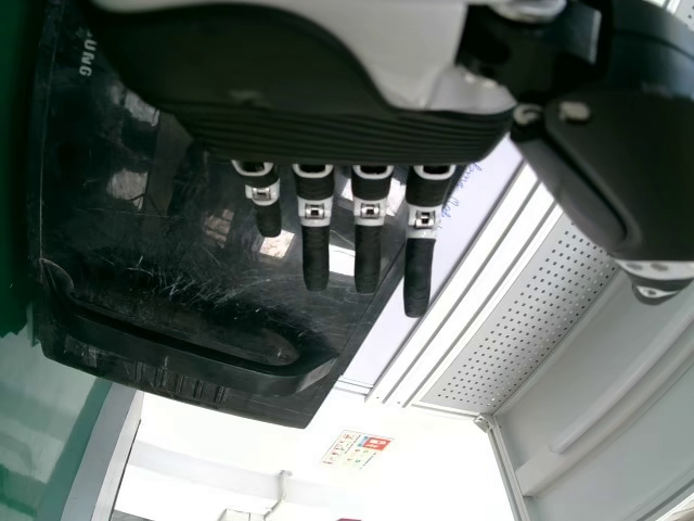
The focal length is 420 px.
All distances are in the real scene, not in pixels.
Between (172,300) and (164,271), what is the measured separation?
0.070 ft

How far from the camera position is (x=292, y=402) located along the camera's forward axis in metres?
0.310

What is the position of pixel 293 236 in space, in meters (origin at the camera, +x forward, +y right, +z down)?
(0.234, -0.035, -0.006)

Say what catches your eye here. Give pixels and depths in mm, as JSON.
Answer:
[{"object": "oven door", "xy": [163, 239], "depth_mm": 226}]

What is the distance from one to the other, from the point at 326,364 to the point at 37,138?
0.742 feet

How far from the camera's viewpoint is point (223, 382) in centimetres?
24.4

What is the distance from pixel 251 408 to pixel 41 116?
25.4cm

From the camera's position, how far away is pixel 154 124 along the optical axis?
0.624 feet

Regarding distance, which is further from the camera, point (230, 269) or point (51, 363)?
point (51, 363)

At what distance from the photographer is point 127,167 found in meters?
0.200

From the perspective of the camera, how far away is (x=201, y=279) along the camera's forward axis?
0.243 m

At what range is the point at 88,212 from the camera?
0.211 m

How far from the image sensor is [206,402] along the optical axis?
307mm

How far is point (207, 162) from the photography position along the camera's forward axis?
0.204 m

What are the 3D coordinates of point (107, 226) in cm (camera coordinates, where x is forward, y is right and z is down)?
(21.7, -14.3, -1.2)

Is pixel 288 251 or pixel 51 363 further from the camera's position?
pixel 51 363

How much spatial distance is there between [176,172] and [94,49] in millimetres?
76
